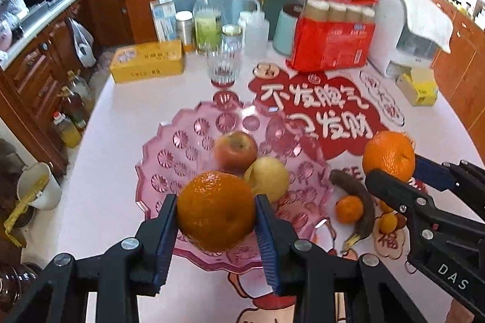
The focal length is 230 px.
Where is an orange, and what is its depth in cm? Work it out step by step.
Pixel: (214, 206)
Endpoints: (176, 211), (255, 211)
Size in pixels = 255 - 176 = 79 px
Actual size: about 3.7 cm
Depth = focal length * actual size / size in pixels = 230 * 3.7 / 79 = 10.8 cm
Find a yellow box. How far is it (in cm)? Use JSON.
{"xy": [154, 60], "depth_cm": 52.0}
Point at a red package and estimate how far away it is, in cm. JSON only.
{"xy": [323, 46], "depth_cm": 49.2}
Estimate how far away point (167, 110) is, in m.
0.480
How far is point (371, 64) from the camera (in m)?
0.604
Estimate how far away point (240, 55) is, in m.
0.608
